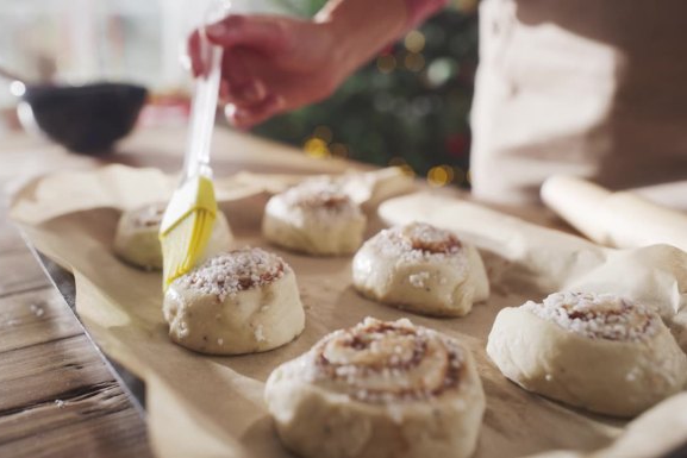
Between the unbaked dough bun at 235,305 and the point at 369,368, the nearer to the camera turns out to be the point at 369,368.
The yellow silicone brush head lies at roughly 64.0 centimetres from the camera.
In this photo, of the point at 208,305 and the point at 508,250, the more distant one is the point at 508,250.
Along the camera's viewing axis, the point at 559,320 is 56.5 centimetres out.
